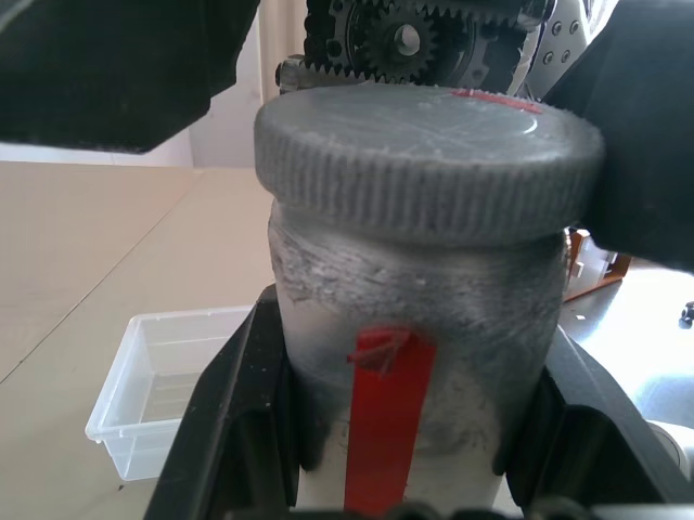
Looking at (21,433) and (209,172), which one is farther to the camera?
(209,172)

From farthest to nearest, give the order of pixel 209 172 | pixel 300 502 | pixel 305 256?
pixel 209 172 → pixel 300 502 → pixel 305 256

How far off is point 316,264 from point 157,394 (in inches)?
10.56

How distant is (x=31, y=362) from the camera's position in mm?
305

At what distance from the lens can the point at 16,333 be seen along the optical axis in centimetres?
33.4

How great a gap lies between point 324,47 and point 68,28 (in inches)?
1.89

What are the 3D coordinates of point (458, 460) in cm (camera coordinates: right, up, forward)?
(1.7, -3.1, 6.5)

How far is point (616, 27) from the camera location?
0.207 feet

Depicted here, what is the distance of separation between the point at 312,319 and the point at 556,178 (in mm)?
36

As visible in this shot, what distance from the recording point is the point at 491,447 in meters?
0.066

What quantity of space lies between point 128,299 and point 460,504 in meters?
0.377

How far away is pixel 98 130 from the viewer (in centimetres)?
8.4

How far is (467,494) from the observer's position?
0.233 feet

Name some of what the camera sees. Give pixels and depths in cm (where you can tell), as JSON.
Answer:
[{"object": "box", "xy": [175, 384]}, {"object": "jar", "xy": [418, 347], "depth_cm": 5.5}]

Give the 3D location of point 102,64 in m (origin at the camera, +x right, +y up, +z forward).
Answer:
(-0.046, 0.037, 0.079)

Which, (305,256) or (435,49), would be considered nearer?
(305,256)

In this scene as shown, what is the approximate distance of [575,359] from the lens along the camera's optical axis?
0.068m

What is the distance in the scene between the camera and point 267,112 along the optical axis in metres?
0.062
